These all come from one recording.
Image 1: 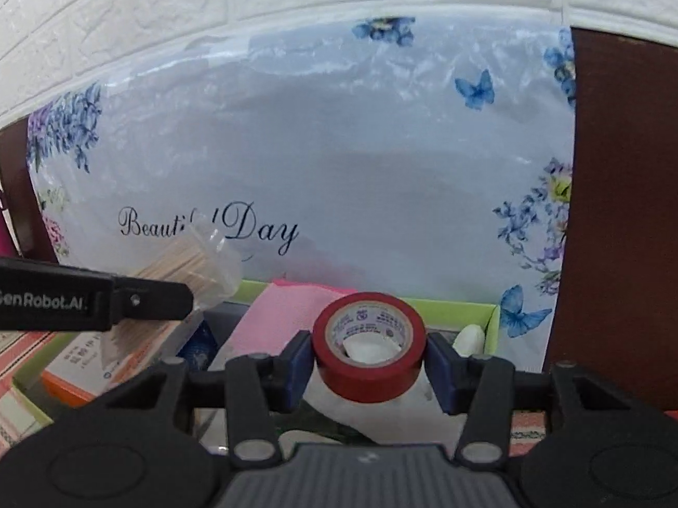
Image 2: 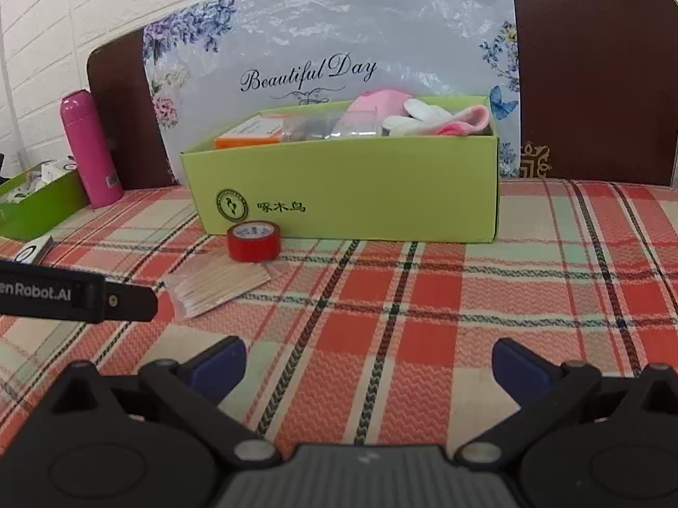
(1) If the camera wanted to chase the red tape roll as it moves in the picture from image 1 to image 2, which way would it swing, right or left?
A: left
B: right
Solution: A
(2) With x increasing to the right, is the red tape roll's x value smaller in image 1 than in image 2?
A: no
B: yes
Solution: A
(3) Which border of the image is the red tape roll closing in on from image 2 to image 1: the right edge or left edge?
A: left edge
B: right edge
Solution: B
